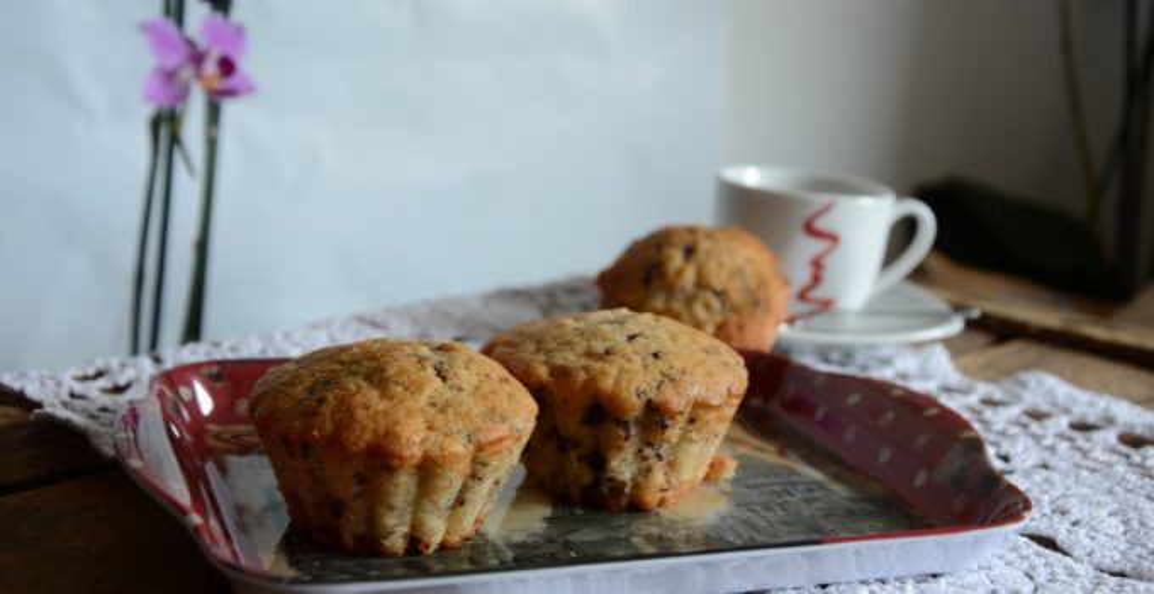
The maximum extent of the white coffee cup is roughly 90 millimeters.
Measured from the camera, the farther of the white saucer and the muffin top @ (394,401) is the white saucer.
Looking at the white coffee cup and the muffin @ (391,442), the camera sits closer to the muffin.
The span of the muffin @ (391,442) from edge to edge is 76 millimeters.
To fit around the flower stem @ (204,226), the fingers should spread 5 millimeters.
